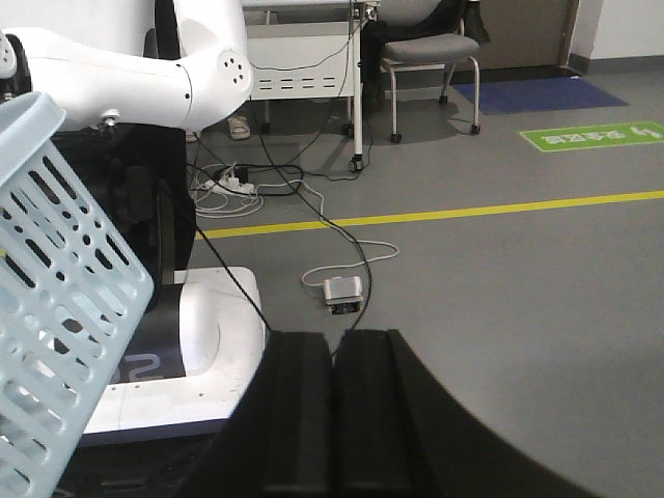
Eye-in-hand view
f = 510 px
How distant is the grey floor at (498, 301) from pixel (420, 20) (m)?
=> approx 1.86 meters
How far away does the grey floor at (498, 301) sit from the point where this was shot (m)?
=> 1.56 meters or so.
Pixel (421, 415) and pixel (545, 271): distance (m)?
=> 1.74 meters or so.
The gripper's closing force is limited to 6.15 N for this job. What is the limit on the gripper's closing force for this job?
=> The gripper's closing force is limited to 6.15 N.
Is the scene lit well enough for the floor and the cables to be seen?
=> Yes, the lighting is sufficient for both the floor and the cables to be seen clearly.
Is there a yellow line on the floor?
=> Yes, a yellow line runs across the floor.
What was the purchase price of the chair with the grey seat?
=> The purchase price of the chair cannot be determined from the photo.
